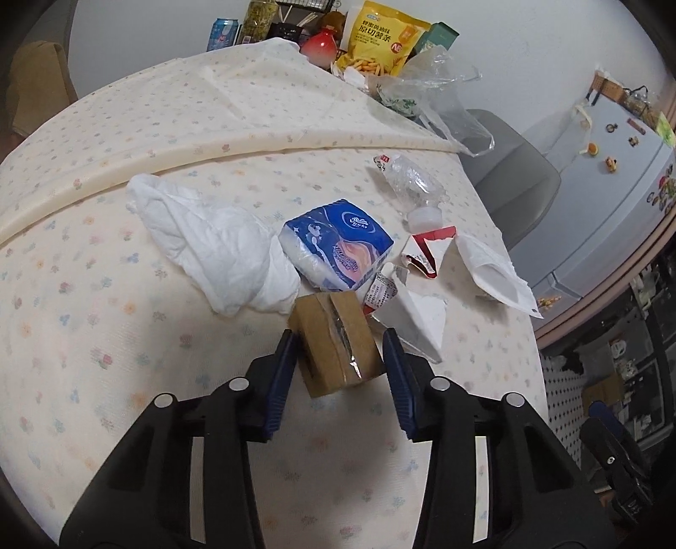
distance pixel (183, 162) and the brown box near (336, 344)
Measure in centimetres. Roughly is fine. 18cm.
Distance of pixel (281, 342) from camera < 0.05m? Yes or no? No.
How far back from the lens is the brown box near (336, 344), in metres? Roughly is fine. 0.11m.
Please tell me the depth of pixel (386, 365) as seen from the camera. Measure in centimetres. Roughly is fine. 11cm.
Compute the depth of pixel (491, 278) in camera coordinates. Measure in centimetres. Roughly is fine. 17cm.
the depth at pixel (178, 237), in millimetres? 101mm.
